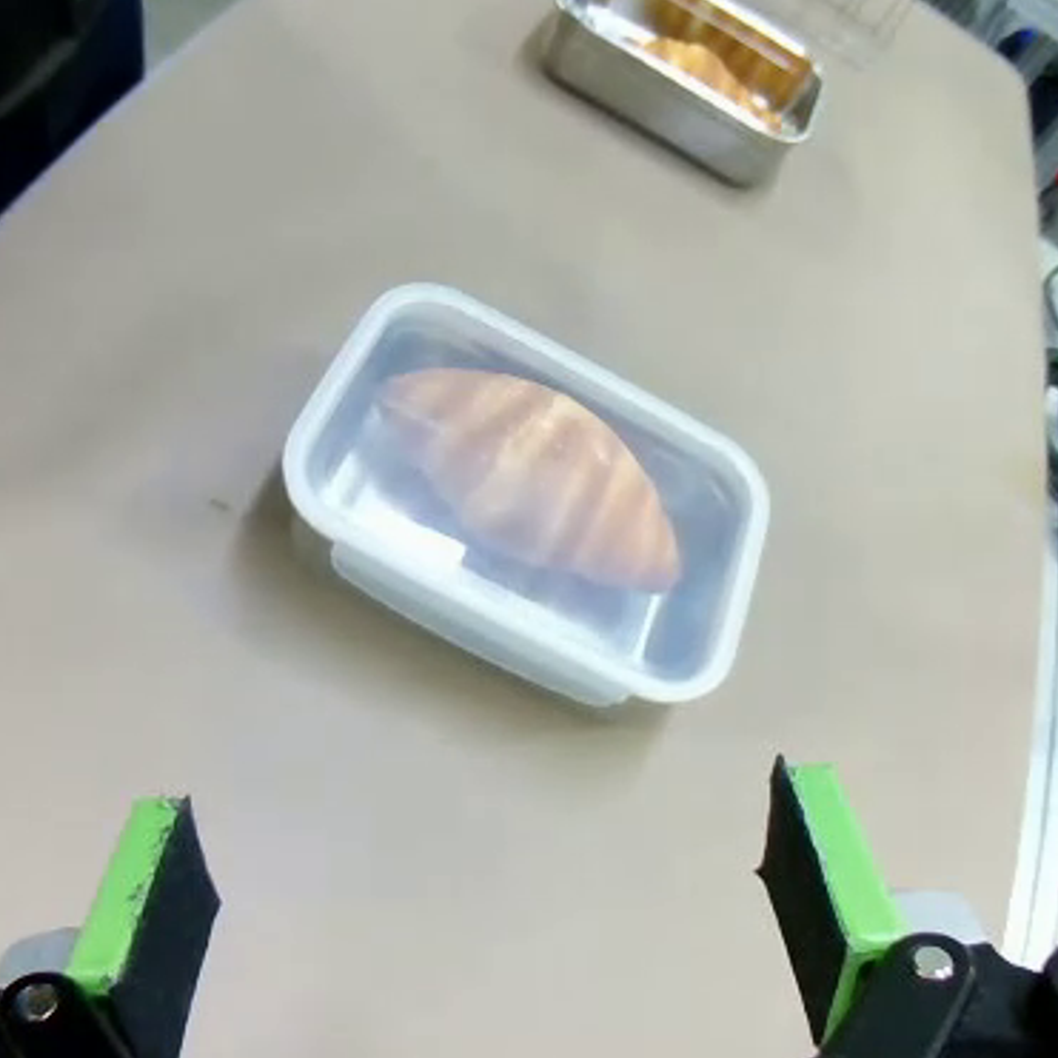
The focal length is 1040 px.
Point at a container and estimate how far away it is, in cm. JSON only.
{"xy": [477, 500], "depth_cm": 42.0}
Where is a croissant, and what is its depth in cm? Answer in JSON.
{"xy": [534, 474], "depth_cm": 42.0}
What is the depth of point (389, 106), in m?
0.576
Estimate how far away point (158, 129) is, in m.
0.516
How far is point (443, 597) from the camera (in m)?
0.381
